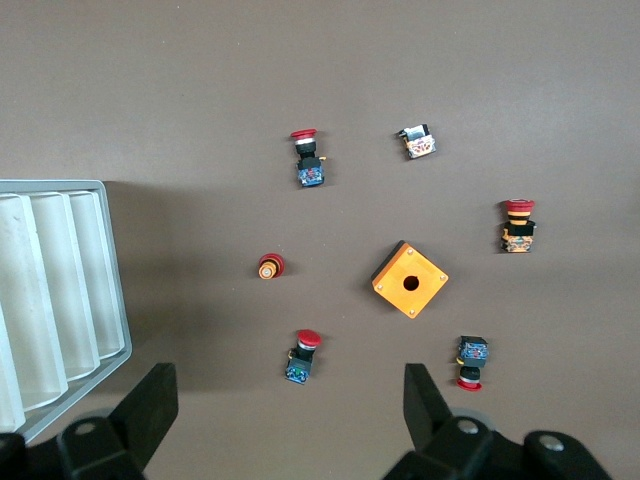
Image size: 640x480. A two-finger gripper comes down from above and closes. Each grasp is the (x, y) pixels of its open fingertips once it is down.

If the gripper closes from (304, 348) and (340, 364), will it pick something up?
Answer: No

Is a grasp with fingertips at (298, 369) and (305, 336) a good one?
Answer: No

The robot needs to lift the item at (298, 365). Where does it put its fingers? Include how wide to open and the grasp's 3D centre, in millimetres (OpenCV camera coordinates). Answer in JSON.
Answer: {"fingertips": [[285, 347], [319, 359]], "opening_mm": 56, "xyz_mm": [-32, 170, 608]}

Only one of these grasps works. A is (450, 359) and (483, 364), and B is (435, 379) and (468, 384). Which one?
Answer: A

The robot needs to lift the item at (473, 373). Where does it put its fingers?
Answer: [[444, 357], [494, 354]]

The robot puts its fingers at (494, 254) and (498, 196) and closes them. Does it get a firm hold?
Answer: No

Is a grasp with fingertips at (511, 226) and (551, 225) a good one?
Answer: No

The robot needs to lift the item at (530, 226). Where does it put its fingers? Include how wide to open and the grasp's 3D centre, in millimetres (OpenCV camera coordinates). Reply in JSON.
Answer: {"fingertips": [[516, 194], [519, 255]], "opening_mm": 90, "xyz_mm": [285, -29, 563]}

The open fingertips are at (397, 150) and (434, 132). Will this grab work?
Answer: Yes

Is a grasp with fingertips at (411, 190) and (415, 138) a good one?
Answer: No

